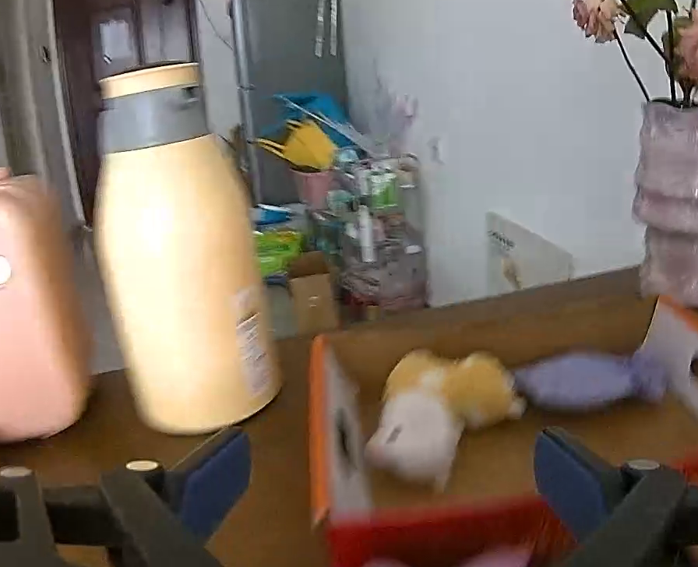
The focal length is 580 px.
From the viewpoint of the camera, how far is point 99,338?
2.561m

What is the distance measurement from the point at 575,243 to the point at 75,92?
416.4 centimetres

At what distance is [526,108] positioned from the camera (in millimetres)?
1328

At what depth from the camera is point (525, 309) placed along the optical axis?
0.651 metres

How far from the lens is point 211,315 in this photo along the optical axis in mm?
466

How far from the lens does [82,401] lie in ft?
1.623

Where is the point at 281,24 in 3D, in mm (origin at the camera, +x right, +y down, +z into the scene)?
(-360, -1318, 2758)

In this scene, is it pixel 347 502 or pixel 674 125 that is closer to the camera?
pixel 347 502

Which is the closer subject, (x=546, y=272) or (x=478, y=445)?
(x=478, y=445)

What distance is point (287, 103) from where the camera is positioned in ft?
8.453

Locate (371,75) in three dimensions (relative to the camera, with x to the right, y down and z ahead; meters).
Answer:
(0.092, -0.924, 2.481)

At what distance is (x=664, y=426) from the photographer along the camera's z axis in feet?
1.352

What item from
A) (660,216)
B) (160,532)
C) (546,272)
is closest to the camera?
(160,532)

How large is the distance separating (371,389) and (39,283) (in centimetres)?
30.1

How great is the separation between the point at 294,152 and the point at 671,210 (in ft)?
7.447

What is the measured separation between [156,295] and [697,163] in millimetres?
551

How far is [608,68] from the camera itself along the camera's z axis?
0.996 meters

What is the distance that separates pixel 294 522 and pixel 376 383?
15.8 centimetres

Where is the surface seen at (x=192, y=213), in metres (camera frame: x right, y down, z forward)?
(-0.123, -0.055, 0.444)

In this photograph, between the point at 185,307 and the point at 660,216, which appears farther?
the point at 660,216

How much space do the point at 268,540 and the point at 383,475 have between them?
0.315ft

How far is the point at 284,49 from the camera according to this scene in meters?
2.813

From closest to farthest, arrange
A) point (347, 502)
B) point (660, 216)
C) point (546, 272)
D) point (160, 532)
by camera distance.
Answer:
1. point (160, 532)
2. point (347, 502)
3. point (660, 216)
4. point (546, 272)
